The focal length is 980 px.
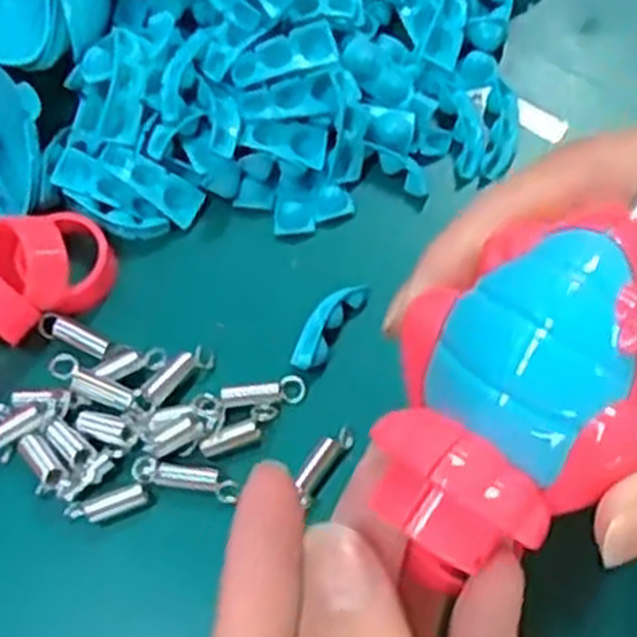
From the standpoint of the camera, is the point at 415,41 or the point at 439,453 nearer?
the point at 439,453

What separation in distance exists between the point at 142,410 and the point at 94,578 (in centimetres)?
5.0

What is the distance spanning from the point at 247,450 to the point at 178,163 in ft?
0.278

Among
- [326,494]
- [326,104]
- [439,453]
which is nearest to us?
[439,453]

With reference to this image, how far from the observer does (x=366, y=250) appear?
0.925 ft

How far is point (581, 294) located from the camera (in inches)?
6.46

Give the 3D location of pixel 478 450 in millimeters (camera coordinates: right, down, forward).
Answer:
(28, 23, 166)

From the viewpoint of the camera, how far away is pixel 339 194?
28.7 cm

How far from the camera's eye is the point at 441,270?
7.39 inches

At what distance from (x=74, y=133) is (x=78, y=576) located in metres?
0.124

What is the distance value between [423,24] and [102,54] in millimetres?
94

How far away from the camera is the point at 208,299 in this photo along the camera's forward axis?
0.918ft

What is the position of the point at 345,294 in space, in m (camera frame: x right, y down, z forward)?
(0.008, -0.006, 0.274)

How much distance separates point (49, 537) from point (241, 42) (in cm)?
14.6

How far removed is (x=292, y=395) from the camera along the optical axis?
0.876 feet

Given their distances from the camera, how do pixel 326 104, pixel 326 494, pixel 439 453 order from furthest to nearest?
pixel 326 104
pixel 326 494
pixel 439 453

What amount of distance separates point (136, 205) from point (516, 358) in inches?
6.05

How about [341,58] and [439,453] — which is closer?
[439,453]

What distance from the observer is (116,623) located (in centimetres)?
26.6

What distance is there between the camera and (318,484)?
0.253 metres

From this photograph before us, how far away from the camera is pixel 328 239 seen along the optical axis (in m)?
0.284

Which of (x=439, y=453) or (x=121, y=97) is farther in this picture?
(x=121, y=97)

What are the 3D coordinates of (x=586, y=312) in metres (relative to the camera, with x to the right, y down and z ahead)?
(0.045, -0.001, 0.163)
